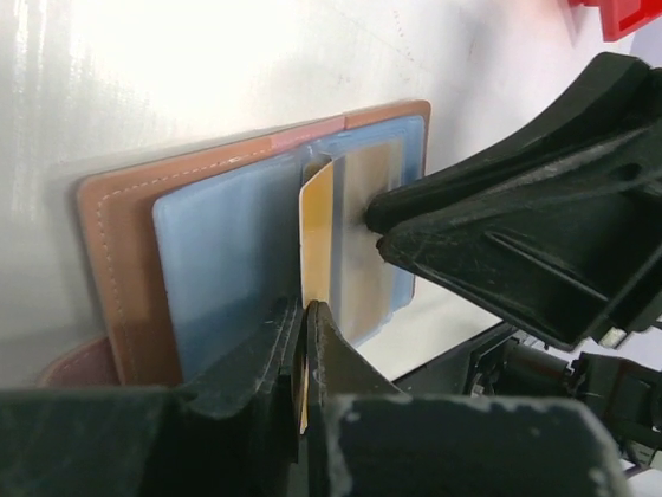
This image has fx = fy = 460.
Weighing the spot at (618, 335) against the spot at (250, 392) for camera distance, the nearer is the spot at (250, 392).
Seen from the camera, the spot at (450, 192) lies further off than the spot at (272, 452) by about 4.1 inches.
Comparing the spot at (221, 262) with the spot at (153, 10), the nearer to the camera is the spot at (153, 10).
As the crow flies, the spot at (221, 262) to the spot at (153, 10) is 2.6 inches.
The spot at (71, 178) sits 3.9 inches from the camera.
Between the spot at (618, 335) and the spot at (450, 192), the distance is 3.1 inches.
